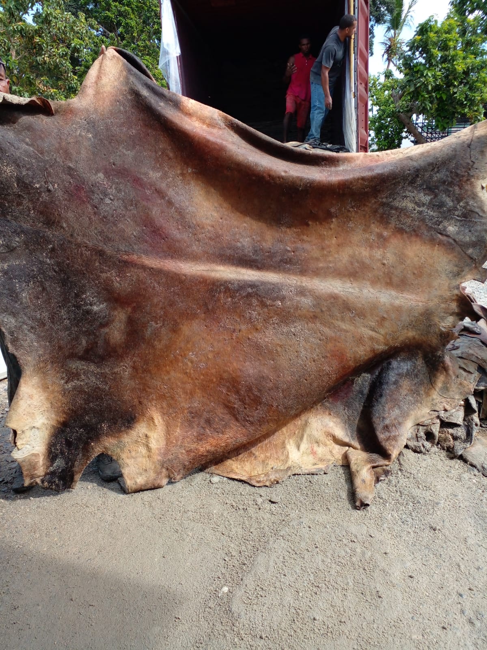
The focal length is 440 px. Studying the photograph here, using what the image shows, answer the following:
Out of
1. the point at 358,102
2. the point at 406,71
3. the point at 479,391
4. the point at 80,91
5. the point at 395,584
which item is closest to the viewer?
the point at 395,584

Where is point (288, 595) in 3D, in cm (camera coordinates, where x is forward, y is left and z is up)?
(129, -13, -80)

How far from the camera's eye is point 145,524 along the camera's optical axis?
5.15 ft

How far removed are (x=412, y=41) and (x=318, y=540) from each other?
1268 centimetres

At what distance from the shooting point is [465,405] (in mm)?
2014

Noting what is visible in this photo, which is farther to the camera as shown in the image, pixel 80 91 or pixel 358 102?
pixel 358 102

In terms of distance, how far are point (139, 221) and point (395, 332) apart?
110cm

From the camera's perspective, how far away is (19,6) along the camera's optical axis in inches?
298

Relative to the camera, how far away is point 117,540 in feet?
4.91

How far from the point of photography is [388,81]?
490 inches

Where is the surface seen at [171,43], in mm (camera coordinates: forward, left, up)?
(4703, 779, 3020)

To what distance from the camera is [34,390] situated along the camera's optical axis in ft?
5.03

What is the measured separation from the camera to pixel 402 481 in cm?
173

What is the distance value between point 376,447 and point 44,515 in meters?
1.32

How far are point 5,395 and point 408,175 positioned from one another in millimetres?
2731

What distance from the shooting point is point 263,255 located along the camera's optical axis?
1809mm

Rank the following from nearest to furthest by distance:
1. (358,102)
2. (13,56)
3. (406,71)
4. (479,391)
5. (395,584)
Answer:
(395,584) → (479,391) → (358,102) → (13,56) → (406,71)

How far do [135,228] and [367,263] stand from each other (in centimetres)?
94

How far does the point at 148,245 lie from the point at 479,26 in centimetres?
1439

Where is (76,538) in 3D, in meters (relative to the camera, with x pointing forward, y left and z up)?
(1.52, 0.58, -0.74)

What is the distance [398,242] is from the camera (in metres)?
1.79

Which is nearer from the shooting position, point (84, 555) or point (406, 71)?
point (84, 555)

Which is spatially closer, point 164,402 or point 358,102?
point 164,402
